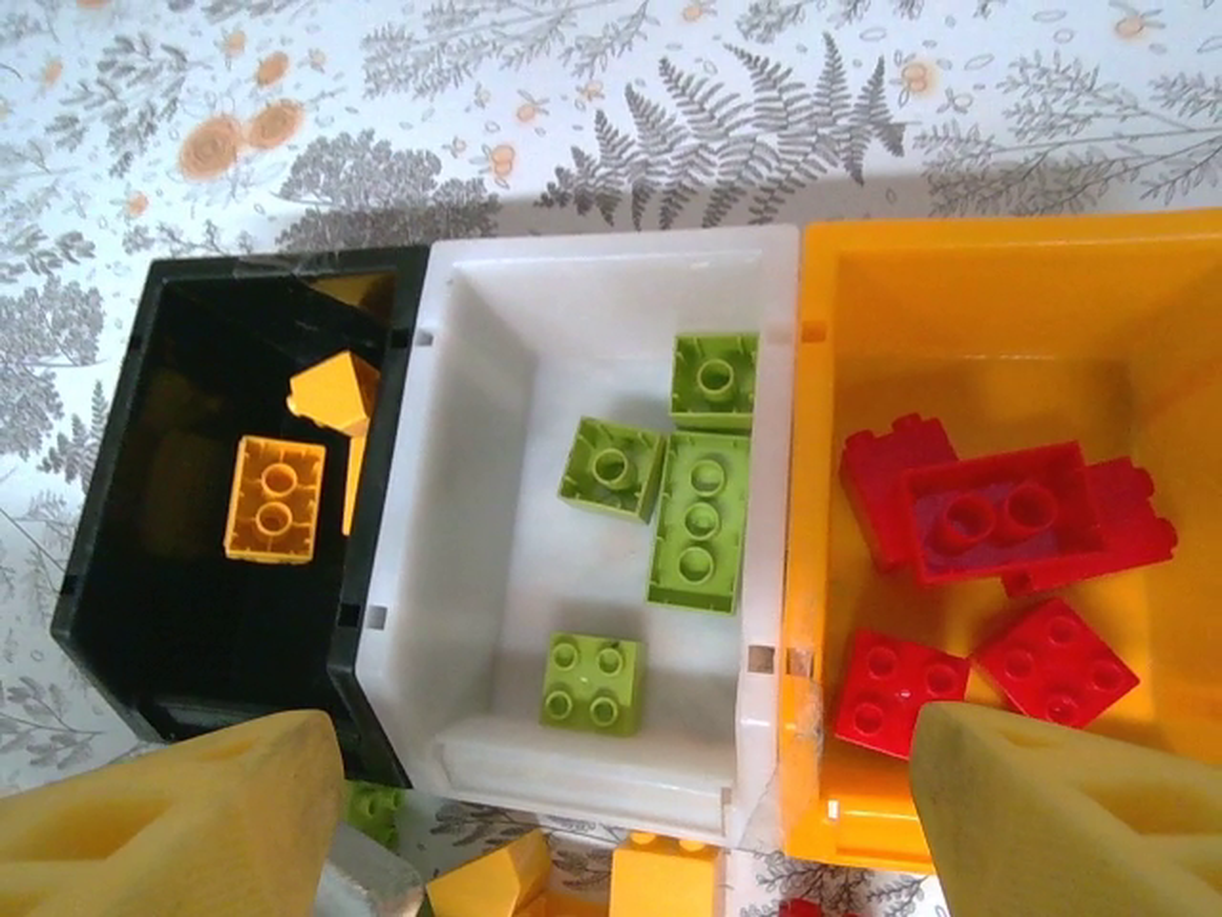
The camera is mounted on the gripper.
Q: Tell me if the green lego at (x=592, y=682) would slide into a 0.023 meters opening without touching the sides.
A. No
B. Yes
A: A.
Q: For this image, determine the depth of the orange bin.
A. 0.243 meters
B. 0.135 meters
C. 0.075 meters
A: A.
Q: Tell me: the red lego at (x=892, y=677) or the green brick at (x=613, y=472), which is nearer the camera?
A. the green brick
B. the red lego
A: B.
